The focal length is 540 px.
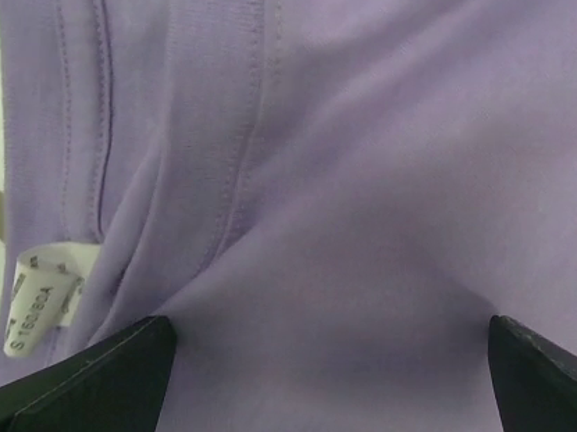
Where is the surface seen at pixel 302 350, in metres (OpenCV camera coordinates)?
(0.004, 0.037, 0.149)

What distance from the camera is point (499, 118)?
131mm

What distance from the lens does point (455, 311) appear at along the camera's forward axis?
5.63 inches

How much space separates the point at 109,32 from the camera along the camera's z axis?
5.65 inches

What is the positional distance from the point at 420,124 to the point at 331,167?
0.081ft

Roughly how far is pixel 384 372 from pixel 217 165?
0.07 m

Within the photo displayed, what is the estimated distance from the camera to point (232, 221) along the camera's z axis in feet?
0.47

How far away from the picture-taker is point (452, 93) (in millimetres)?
131

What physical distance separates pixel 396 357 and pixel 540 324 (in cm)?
4.1

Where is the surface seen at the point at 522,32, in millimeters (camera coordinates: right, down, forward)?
(57, -45, 129)

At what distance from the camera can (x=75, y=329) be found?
0.500ft

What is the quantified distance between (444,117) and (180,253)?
75 mm

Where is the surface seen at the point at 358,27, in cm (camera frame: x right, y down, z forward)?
(1.7, -4.5, 12.8)

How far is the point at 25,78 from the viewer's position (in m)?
0.15

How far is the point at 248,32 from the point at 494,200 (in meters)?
0.07

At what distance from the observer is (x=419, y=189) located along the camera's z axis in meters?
0.14

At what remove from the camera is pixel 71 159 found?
148mm

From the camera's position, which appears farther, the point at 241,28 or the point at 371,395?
the point at 371,395

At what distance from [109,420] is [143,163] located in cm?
6.2
